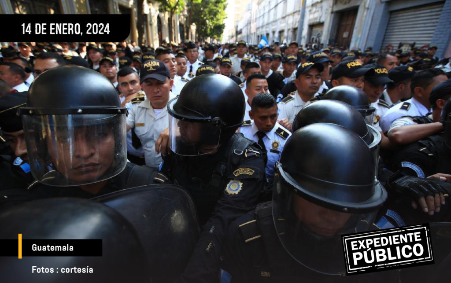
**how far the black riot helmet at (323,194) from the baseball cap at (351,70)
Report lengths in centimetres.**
126.9

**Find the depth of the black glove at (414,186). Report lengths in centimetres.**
77.1

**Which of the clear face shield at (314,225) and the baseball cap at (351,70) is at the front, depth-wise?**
clear face shield

